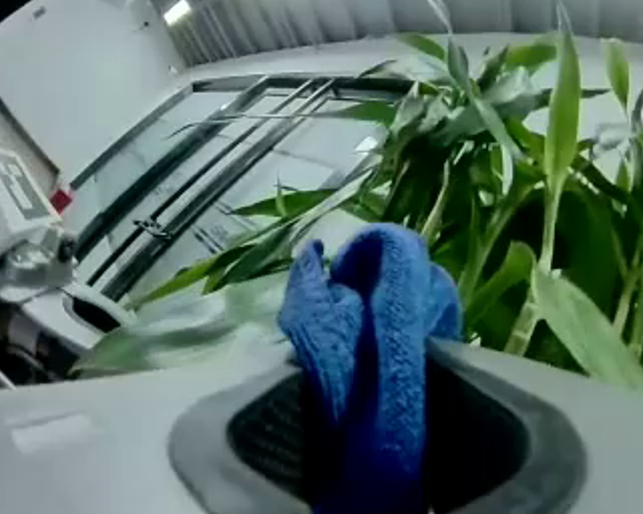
How much more distant from the viewpoint is pixel (370,37) than pixel (310,340)?
A) 2.11 m
B) 3.69 m
A
Which has the lower depth value, pixel (179,127) or pixel (226,233)?
A) pixel (226,233)
B) pixel (179,127)
A
Say how far pixel (519,201) is from pixel (171,272).
A) 12.38 m
B) 3.04 m
C) 1.51 m
D) 6.14 m
C
Work out which of pixel (171,272) and pixel (230,133) is closer to the camera.
A) pixel (171,272)
B) pixel (230,133)
A
What is the depth value of pixel (519,201)?
A) 0.49 m
B) 0.23 m
B
Compute the norm of the vector from pixel (179,127) to pixel (310,340).
A) 2.16 m
B) 5.36 m
C) 3.40 m
D) 1.37 m
C
